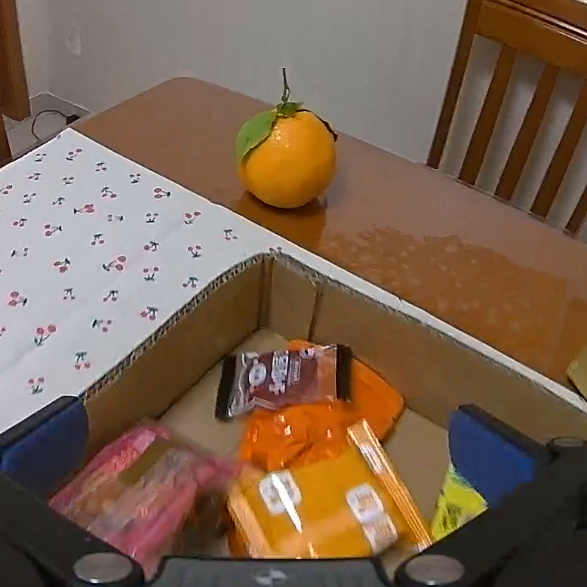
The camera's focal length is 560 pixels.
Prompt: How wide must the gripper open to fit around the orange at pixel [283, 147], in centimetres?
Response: 8.1

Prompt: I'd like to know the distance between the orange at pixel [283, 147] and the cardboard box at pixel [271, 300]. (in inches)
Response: 5.6

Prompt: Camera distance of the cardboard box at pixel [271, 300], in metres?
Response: 0.333

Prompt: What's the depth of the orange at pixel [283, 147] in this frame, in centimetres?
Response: 41.9

